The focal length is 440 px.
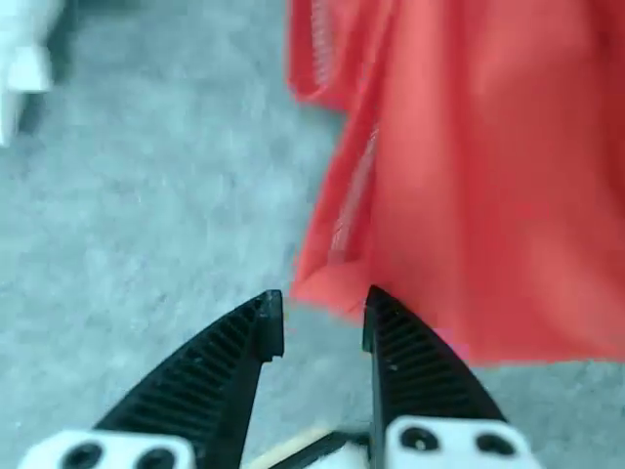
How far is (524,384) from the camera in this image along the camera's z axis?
0.190 meters

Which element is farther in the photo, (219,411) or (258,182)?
(258,182)

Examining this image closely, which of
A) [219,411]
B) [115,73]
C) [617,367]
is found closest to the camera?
[219,411]

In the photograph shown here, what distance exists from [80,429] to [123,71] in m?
0.160

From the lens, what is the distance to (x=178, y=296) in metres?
0.175

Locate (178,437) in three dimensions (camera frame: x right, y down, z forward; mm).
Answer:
(-22, 36, 78)

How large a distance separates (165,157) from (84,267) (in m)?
0.056

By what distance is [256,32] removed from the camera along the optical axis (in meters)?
0.137

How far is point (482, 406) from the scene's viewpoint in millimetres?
83

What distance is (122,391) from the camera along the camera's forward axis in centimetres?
19.5

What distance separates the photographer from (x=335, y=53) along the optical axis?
0.434ft

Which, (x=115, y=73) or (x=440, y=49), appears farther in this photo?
(x=115, y=73)

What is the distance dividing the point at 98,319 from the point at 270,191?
0.293 feet

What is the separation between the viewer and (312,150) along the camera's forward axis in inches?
5.94

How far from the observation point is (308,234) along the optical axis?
16.0 centimetres

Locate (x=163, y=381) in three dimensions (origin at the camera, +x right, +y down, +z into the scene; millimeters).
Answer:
(-28, 31, 92)
